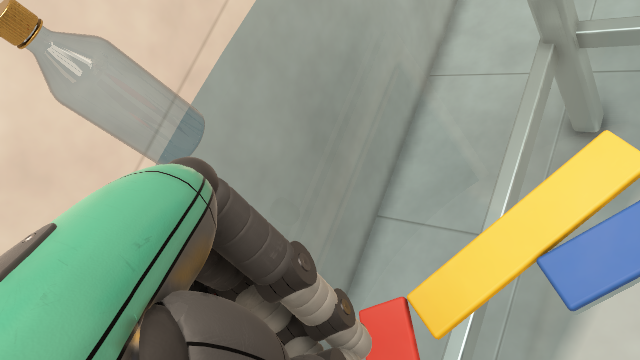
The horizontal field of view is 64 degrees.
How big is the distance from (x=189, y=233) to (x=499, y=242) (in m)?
0.183

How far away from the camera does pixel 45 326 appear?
78 millimetres

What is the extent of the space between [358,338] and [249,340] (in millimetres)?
85

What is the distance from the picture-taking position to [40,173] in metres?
0.632

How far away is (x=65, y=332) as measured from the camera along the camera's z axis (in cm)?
7.9

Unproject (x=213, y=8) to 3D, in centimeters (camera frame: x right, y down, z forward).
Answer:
(-16.5, -26.6, 79.8)

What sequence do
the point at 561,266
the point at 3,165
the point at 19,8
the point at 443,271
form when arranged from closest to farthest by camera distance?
1. the point at 561,266
2. the point at 443,271
3. the point at 19,8
4. the point at 3,165

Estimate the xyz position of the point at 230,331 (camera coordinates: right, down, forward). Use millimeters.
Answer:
(-17, 30, 100)

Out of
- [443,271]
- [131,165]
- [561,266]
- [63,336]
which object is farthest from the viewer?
[131,165]

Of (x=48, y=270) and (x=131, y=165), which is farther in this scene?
(x=131, y=165)

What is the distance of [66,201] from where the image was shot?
0.660 m

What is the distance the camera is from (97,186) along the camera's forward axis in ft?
2.259

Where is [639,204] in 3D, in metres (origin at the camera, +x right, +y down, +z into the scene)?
(0.141, 0.011, 0.227)

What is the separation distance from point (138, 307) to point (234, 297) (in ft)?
0.311

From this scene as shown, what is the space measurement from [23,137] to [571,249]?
0.608m

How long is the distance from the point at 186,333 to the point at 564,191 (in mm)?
210

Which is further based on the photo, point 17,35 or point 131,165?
point 131,165

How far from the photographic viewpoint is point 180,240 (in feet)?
0.363

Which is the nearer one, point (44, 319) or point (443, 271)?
point (44, 319)

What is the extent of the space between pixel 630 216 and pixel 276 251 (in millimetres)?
165

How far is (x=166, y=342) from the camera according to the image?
0.092m

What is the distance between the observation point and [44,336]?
0.077 meters

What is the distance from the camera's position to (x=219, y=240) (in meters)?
0.147
